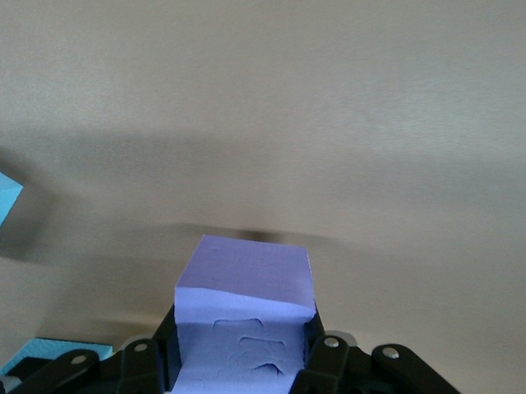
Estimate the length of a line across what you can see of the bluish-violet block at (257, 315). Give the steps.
Real size ≈ 5.6 cm
Opposite edges: (175, 314), (312, 317)
Size in pixels = √((312 − 175)² + (317 − 314)²) = 137 px
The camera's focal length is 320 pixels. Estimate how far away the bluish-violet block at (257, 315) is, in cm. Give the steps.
Distance = focal length × real size ÷ size in pixels = 320 × 5.6 ÷ 137 = 13.1 cm
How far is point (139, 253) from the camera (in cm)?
22.1
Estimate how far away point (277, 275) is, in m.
0.146
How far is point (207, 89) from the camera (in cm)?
20.4
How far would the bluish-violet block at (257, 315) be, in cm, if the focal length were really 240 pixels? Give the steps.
Distance = focal length × real size ÷ size in pixels = 240 × 5.6 ÷ 137 = 9.8 cm
